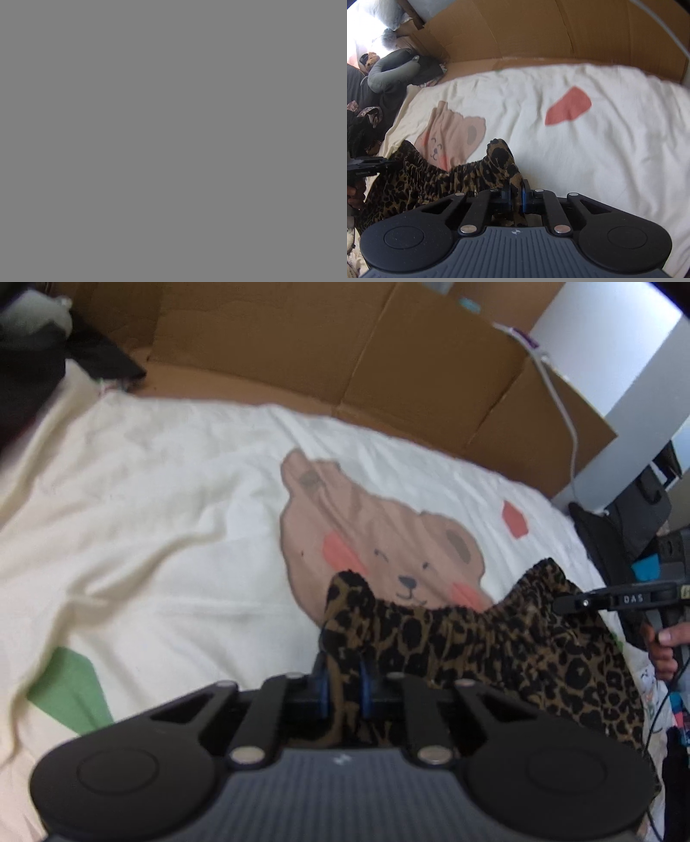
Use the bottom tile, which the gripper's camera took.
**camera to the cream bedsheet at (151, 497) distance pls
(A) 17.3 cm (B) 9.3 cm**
(A) 17.3 cm

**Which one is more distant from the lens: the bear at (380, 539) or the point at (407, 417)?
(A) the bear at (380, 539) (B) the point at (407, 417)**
(B) the point at (407, 417)

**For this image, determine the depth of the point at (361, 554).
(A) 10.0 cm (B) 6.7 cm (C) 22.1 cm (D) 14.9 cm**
(C) 22.1 cm

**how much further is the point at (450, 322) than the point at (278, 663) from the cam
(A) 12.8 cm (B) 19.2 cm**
(A) 12.8 cm

